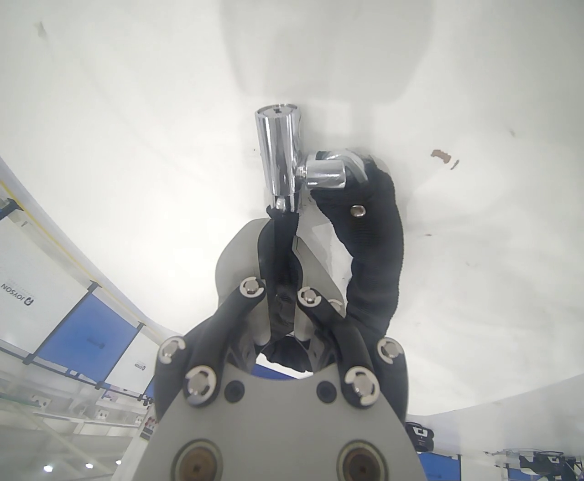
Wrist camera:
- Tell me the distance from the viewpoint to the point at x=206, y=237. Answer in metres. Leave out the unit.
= 0.190
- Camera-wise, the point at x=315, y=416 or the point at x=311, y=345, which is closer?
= point at x=315, y=416
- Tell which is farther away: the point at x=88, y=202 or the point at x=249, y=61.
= point at x=88, y=202
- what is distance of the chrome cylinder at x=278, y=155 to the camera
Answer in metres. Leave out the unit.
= 0.090
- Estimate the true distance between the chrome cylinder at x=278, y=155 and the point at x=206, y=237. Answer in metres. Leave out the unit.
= 0.127
